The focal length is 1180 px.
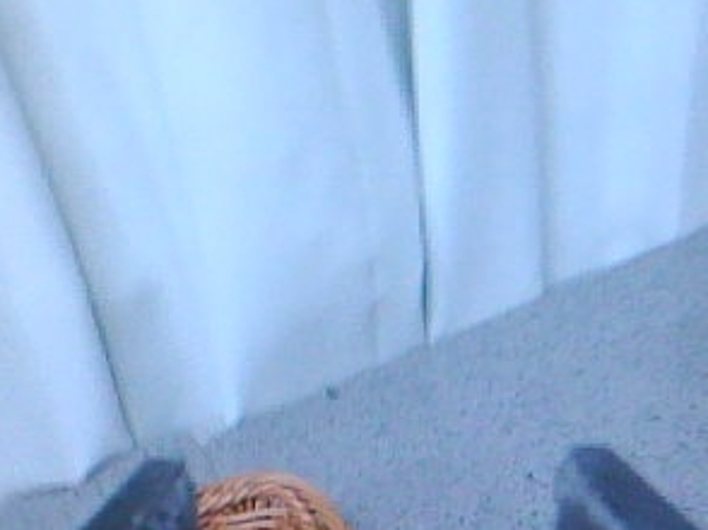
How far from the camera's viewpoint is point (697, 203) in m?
0.673

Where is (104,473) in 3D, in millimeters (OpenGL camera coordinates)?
(-122, -102, -582)

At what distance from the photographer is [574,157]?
62.2 cm

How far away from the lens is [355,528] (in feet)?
1.761

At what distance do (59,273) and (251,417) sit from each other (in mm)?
134

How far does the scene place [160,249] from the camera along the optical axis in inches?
21.10

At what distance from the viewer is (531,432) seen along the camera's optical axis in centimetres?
57.3

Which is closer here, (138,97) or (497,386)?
(138,97)

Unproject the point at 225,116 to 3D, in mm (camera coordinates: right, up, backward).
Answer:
(-52, 60, -478)

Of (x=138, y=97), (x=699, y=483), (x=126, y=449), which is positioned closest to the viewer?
(x=138, y=97)

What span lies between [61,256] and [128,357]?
2.96 inches

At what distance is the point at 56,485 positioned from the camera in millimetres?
568

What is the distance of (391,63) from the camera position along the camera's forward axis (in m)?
0.516

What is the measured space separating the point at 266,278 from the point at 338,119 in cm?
8.1

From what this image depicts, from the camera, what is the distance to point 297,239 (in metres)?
0.532

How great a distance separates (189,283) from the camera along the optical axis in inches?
21.47

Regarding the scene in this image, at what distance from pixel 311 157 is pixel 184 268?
0.266ft

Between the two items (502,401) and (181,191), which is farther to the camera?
(502,401)

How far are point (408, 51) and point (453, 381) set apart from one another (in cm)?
17.7

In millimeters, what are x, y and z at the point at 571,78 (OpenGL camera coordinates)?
(109, 93, -593)

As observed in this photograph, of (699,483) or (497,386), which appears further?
(497,386)

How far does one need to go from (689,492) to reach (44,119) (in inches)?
12.74

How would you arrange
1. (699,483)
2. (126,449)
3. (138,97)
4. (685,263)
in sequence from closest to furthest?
(138,97), (699,483), (126,449), (685,263)
